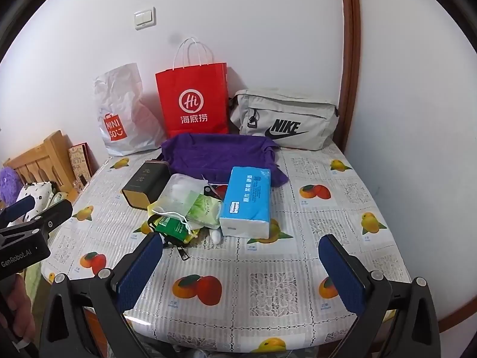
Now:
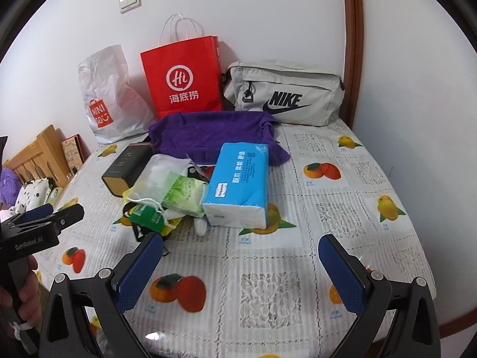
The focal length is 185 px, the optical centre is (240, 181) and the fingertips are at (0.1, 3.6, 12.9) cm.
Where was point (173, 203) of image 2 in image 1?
[194, 217]
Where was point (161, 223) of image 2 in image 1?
[184, 232]
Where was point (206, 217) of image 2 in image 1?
[220, 229]
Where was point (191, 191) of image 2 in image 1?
[209, 208]
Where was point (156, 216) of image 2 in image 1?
[179, 227]
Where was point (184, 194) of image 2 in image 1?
[204, 210]
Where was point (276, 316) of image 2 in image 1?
[277, 307]
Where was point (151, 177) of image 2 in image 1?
[173, 194]
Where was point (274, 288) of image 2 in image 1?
[276, 285]
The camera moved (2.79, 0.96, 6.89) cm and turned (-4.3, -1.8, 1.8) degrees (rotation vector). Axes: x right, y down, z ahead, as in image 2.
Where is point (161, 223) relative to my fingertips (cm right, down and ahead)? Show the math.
Same point in image 1: (184, 232)
Lens distortion: too large to triangulate
Depth by eye: about 25.1 cm
Right of the camera: about -11.8 cm
Down from the camera: about 6.1 cm
From the fingertips = (right, down, depth) - fingertips = (-11.8, 6.1, 25.1) - (0.1, 3.6, 12.9) = (-11.9, 2.5, 12.2) cm
Would closing now pinch that exact spot? no
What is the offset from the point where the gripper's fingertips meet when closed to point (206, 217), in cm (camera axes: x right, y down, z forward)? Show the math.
Same point in image 1: (220, 229)
Lens distortion: small
Without the rotation = (220, 229) rotated by (4.3, 1.8, -1.8) degrees = (227, 215)
Shift in x = 227 - 206 = 21 px
Pixels from centre = 227 - 240 = -13 px
Depth = (focal length * move right - pixels from centre * move ahead) / shift = (185 * 2.79 - (-13) * 6.89) / 21 = (516.15 - (-89.57)) / 21 = 605.72 / 21 = 28.8 cm
Right of the camera: about -5.5 cm
Down from the camera: about 5.8 cm
From the fingertips = (right, down, depth) - fingertips = (-5.5, 5.8, 28.8) - (0.1, 3.6, 12.9) = (-5.6, 2.2, 15.9) cm
Would closing now pinch that exact spot? no
